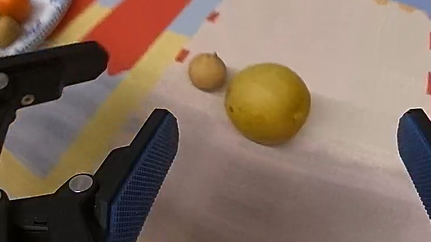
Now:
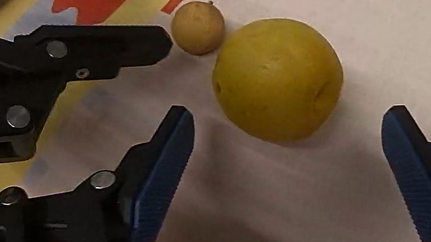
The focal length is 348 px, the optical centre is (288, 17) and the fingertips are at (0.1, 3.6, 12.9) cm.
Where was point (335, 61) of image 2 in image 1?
[304, 88]
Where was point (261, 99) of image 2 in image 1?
[259, 114]
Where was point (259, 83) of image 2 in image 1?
[257, 104]
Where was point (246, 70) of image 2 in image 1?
[248, 97]
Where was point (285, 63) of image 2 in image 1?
[273, 91]
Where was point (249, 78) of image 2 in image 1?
[250, 101]
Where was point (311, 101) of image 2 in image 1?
[290, 114]
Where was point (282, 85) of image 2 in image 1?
[271, 104]
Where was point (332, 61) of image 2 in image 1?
[302, 88]
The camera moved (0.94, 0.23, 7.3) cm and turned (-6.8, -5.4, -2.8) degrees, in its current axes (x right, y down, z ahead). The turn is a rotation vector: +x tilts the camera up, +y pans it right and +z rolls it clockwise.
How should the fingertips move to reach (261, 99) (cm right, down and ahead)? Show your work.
In image 1: (259, 114)
Lens distortion: small
With the camera's turn undone = (259, 114) rotated by (6.8, 5.4, 2.8) degrees = (289, 70)
Disparity in y = 70 - 99 = -29 px
Pixels from centre = 70 - 17 = 53 px
Depth = (focal length · move down - pixels from centre · move ahead) / disparity = (348 · 0.23 - 53 · 7.3) / (-29) = (80.04 - 386.9) / (-29) = -306.86 / (-29) = 10.6 cm
Right of the camera = (x - centre x) · depth / focal length = (261 - 288) · 10.6 / 348 = -0.8 cm
Down from the camera = (y - centre y) · depth / focal length = (99 - 17) · 10.6 / 348 = 2.5 cm
Offset = (right, down, depth) - fingertips = (-0.8, 2.5, 10.6) - (0.1, 3.6, 12.9) = (-0.9, -1.1, -2.3) cm
Would closing now pinch that exact spot? maybe
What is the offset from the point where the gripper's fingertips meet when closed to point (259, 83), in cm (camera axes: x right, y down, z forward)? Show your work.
In image 1: (257, 104)
Lens distortion: small
With the camera's turn undone = (257, 104) rotated by (6.8, 5.4, 2.8) degrees = (287, 60)
Disparity in x = 287 - 259 = 28 px
Pixels from centre = 287 - 288 = -1 px
Depth = (focal length · move right - pixels from centre · move ahead) / disparity = (348 · 0.94 - (-1) · 7.3) / 28 = (327.12 - (-7.3)) / 28 = 334.42 / 28 = 11.9 cm
Right of the camera = (x - centre x) · depth / focal length = (259 - 288) · 11.9 / 348 = -1.0 cm
Down from the camera = (y - centre y) · depth / focal length = (83 - 17) · 11.9 / 348 = 2.3 cm
Offset = (right, down, depth) - fingertips = (-1.0, 2.3, 11.9) - (0.1, 3.6, 12.9) = (-1.1, -1.3, -1.0) cm
Would closing now pinch that exact spot? maybe
